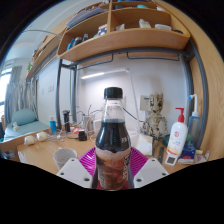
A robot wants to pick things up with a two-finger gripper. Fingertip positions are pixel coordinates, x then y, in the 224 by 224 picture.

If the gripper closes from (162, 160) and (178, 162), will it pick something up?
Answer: Yes

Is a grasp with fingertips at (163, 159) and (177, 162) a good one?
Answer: Yes

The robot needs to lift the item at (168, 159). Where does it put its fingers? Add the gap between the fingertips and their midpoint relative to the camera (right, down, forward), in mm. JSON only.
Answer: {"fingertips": [[160, 159], [180, 162]], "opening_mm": 86, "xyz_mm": [211, 180, 221]}

